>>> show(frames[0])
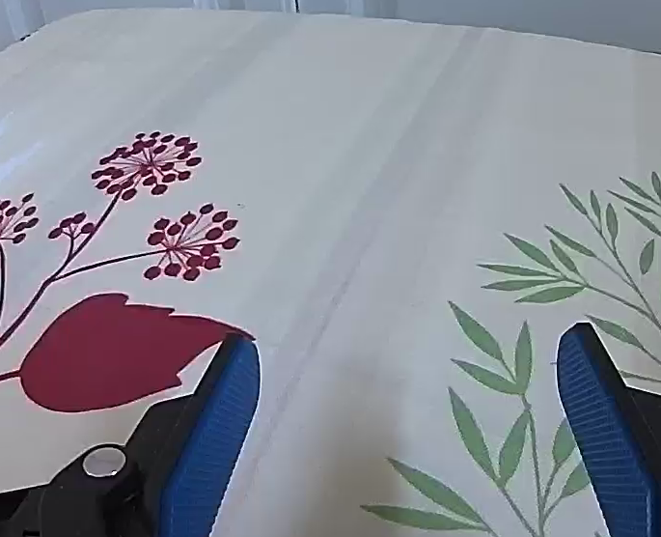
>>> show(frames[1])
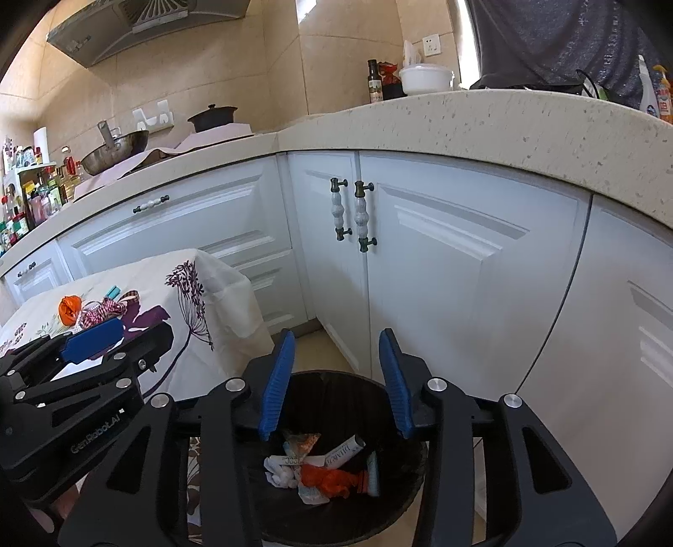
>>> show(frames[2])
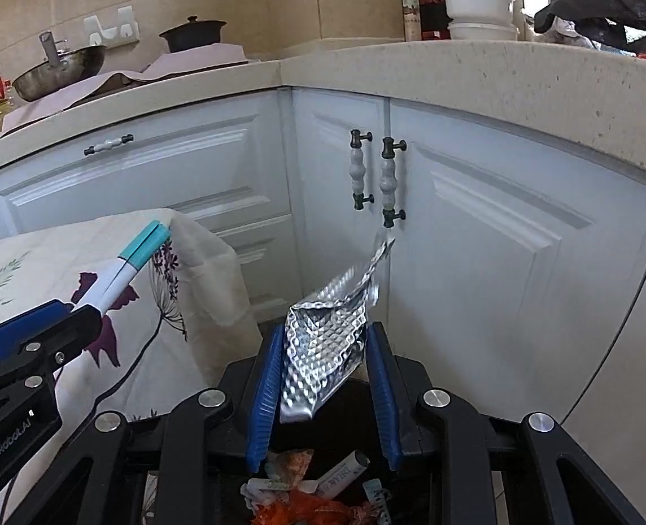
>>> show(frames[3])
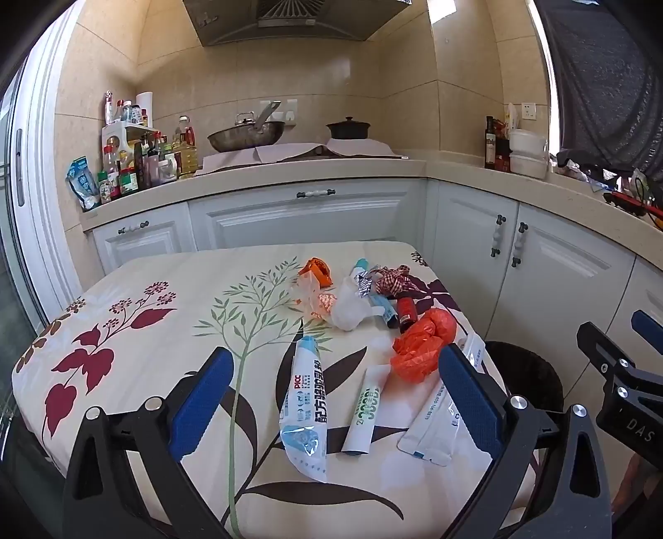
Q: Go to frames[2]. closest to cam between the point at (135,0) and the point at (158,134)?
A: point at (158,134)
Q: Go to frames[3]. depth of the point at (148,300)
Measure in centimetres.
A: 35.7
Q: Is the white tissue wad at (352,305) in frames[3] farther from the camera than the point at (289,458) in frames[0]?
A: yes
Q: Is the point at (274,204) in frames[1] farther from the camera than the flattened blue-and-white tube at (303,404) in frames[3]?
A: yes
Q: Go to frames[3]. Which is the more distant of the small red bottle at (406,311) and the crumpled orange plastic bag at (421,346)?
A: small red bottle
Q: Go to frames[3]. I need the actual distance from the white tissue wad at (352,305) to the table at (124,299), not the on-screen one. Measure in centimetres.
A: 43.4
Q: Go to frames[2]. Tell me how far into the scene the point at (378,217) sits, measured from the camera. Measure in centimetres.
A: 50.4
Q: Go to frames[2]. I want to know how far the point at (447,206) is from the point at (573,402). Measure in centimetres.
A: 24.0
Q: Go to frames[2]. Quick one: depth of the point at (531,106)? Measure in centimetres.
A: 18.5
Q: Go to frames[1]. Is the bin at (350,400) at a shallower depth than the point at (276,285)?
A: yes
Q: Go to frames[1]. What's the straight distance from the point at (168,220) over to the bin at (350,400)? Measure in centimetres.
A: 65.8
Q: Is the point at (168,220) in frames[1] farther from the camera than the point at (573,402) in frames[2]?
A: yes
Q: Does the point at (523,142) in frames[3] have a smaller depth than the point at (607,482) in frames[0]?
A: no
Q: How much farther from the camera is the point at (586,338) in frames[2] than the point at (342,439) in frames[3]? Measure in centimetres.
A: 4.8
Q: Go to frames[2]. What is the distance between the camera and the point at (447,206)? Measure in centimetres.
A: 35.3
